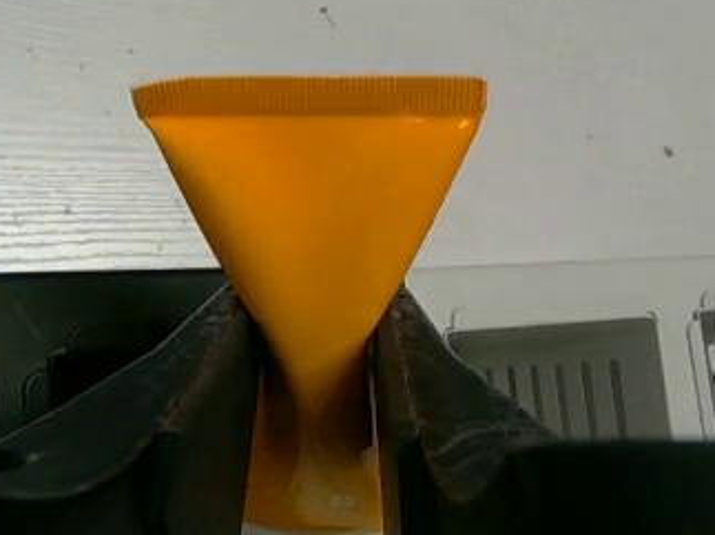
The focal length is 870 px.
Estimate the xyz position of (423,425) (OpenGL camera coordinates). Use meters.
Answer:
(0.007, -0.016, -0.087)

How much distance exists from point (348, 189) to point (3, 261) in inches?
8.67

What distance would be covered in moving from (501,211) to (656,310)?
0.150 meters

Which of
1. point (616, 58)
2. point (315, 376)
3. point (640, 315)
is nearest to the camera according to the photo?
point (315, 376)

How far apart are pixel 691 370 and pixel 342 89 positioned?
0.636 ft

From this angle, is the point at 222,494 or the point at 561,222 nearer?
the point at 222,494

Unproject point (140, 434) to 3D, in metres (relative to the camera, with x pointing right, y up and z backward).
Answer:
(-0.021, -0.016, -0.084)

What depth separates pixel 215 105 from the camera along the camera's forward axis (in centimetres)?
10.6

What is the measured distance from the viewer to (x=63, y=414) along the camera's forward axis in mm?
91

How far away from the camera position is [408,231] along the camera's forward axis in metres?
0.117

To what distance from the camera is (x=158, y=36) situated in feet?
1.092

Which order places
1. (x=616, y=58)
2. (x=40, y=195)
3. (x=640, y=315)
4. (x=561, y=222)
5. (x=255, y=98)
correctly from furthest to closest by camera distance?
1. (x=616, y=58)
2. (x=561, y=222)
3. (x=40, y=195)
4. (x=640, y=315)
5. (x=255, y=98)

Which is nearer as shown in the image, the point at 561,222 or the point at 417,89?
the point at 417,89

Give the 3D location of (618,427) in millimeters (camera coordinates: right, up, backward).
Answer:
(81, -50, -275)

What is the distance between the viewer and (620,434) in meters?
0.274

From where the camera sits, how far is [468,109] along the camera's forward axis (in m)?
0.107

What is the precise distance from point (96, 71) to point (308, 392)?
0.228 metres

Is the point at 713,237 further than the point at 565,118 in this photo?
Yes

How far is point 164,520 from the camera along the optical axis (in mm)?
80

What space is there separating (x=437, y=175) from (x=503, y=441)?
41mm

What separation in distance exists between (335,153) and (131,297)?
9.2cm

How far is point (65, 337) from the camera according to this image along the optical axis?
17.8 centimetres

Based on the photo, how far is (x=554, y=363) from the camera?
29.8cm
